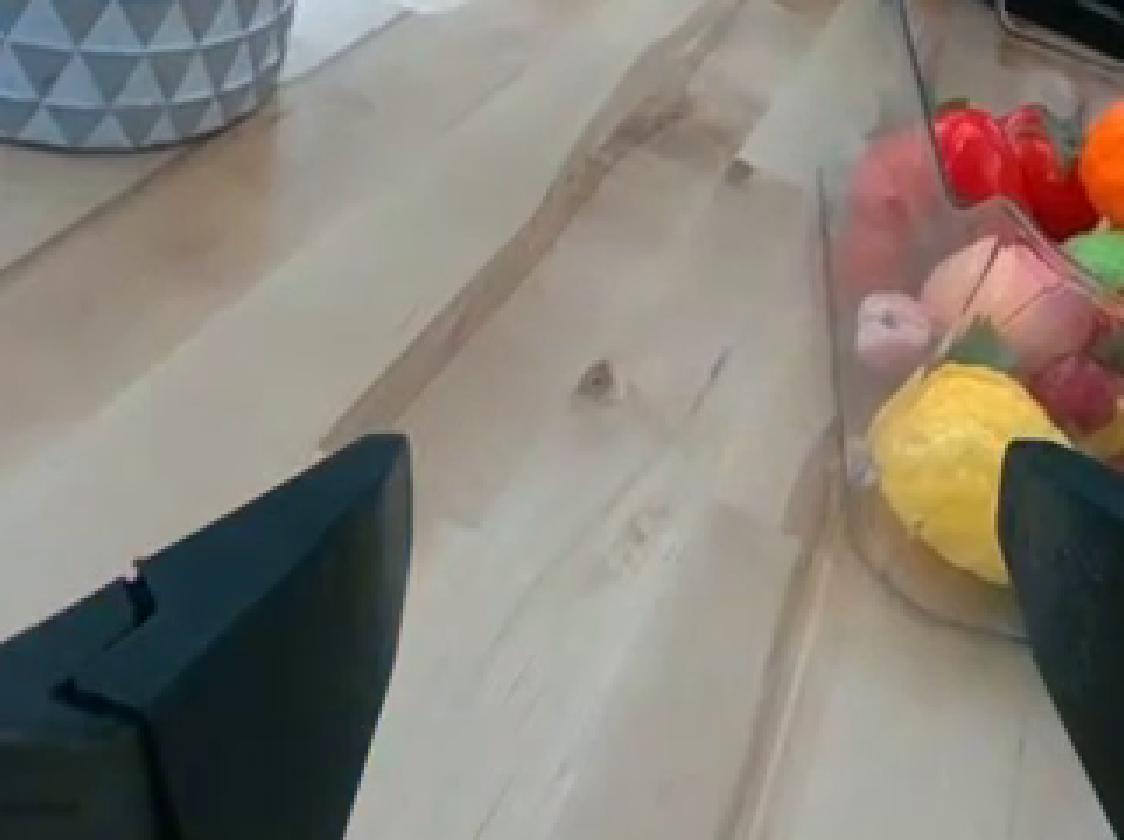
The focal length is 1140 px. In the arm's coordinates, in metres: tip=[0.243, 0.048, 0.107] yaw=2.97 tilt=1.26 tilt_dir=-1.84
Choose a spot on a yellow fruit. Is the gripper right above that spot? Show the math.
Yellow fruit: pixel (954, 502)
Going straight down, the gripper lands: below the image
Gap right in the image ≈ 0.098 m
Gap up in the image ≈ 0.099 m
Image right, in the arm's axes = (cos(yaw), sin(yaw)) = (cos(2.97), sin(2.97)) = (-0.985, 0.171)
Image up, in the arm's axes = (-sin(yaw), cos(yaw)) = (-0.171, -0.985)
Move = gap right * image right + gap up * image up = 0.098 * (-0.985, 0.171) + 0.099 * (-0.171, -0.985) = (-0.113, -0.081) m
New position = tip + move = (0.243, 0.048) + (-0.113, -0.081) = (0.130, -0.033) m
Length of the move = sqrt((-0.113)^2 + (-0.081)^2) = 0.139 m
Lined up (within 0.02 m)? 0.139 >= 0.02, so no
